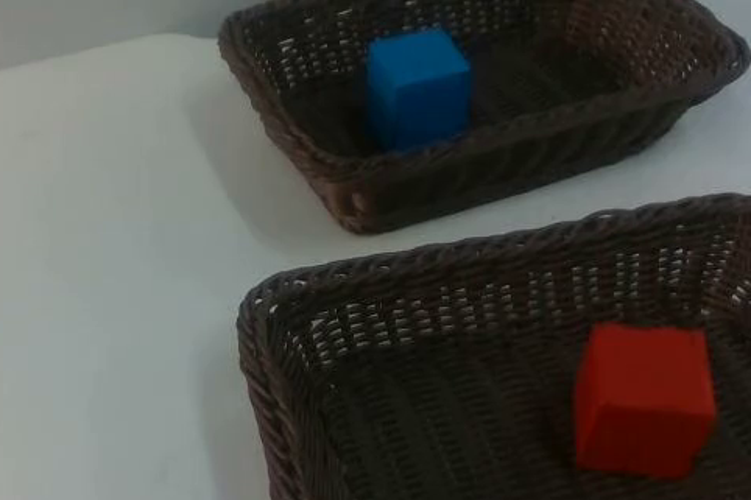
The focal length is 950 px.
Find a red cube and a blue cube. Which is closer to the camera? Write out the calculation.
Red cube: at (641, 396), depth ~ 41.8 cm
Blue cube: at (419, 86), depth ~ 57.1 cm
Depths: 41.8 < 57.1
Closer: red cube
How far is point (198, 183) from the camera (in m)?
0.630
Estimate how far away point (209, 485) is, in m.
0.474
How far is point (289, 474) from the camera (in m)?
0.401
